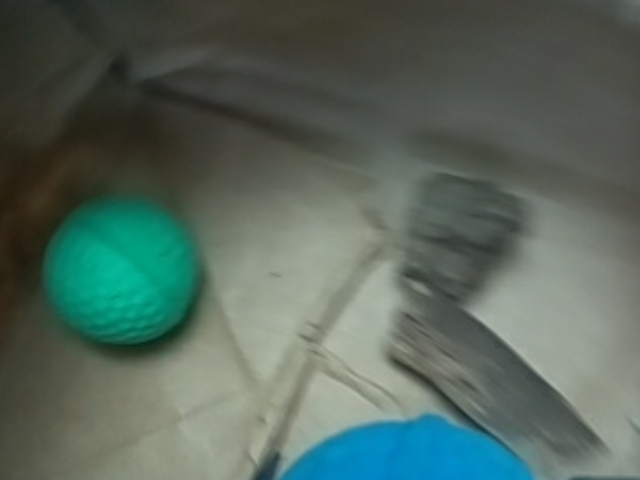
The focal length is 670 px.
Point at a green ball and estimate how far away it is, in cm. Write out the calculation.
Position in the image: (122, 268)
Edges: (43, 271), (201, 271)
Apparent span = 201 - 43 = 158 px
True span ≈ 4.1 cm
Distance = focal length * true span / apparent span = 670 * 4.1 / 158 = 17.4 cm
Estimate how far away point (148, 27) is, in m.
0.176
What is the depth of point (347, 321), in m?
0.199
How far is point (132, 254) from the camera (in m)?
0.170
